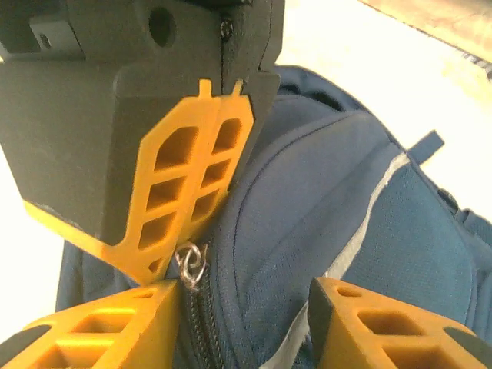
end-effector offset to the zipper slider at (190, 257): 1.8 cm left; 1.4 cm up; 0.3 cm forward.
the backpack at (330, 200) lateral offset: 3.6 cm right.
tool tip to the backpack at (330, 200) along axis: 4.9 cm.
